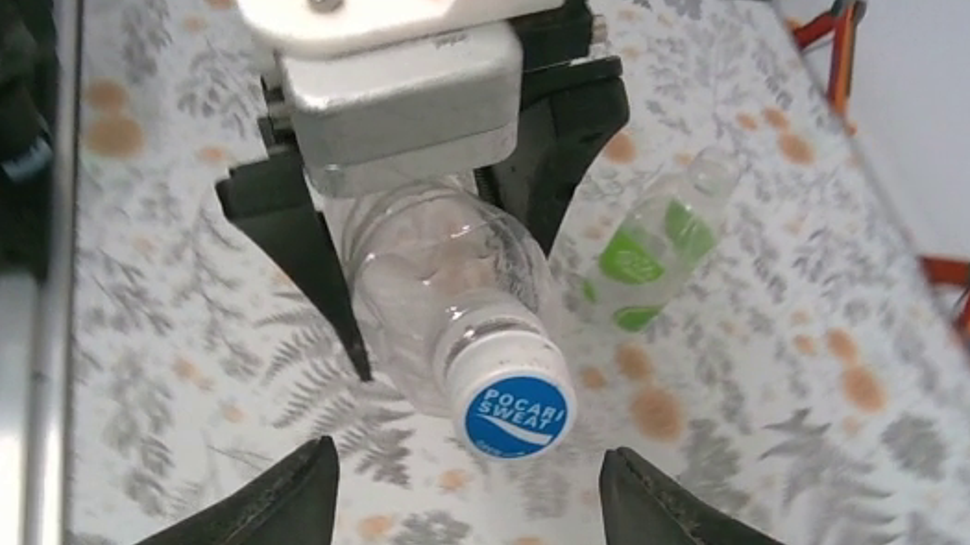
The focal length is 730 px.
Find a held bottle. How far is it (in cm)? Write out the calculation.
Position in the image: (653, 254)
Opposite edges: (628, 213), (697, 268)
Size in pixels = √((697 − 628)² + (268 − 213)²) = 88 px
Actual size ≈ 5.7 cm
Depth = focal length × actual size ÷ size in pixels = 730 × 5.7 ÷ 88 = 47.3 cm
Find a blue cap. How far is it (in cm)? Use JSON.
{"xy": [518, 414], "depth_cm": 16.9}
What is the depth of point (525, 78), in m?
0.18
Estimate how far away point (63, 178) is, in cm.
49.0
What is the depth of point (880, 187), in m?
0.73
